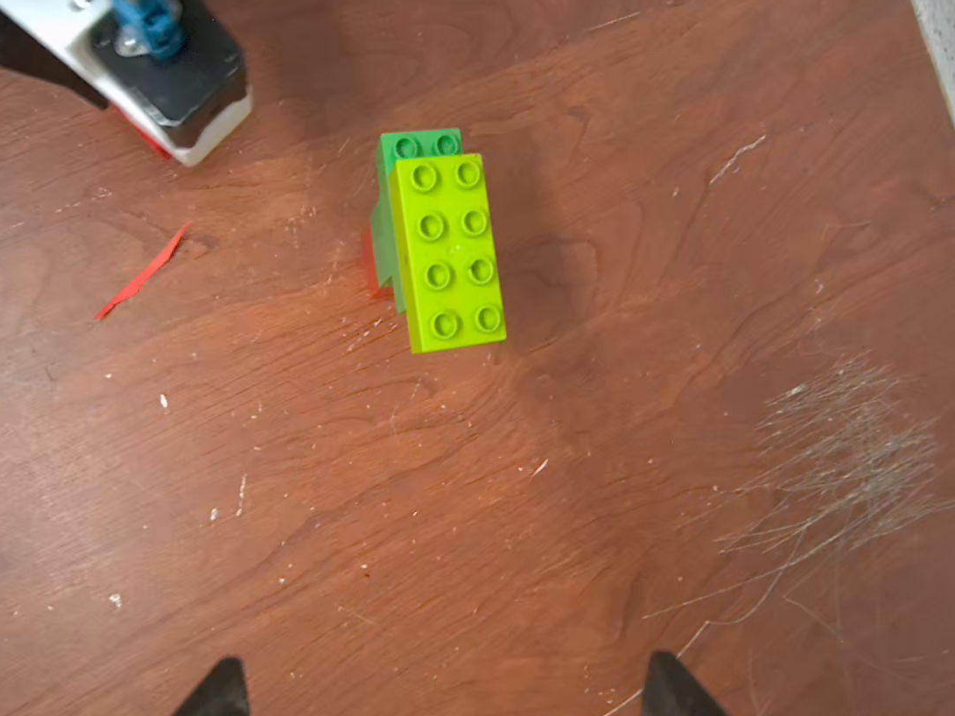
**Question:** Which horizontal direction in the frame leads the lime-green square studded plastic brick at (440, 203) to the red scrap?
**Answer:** left

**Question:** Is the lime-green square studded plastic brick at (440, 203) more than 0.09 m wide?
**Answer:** no

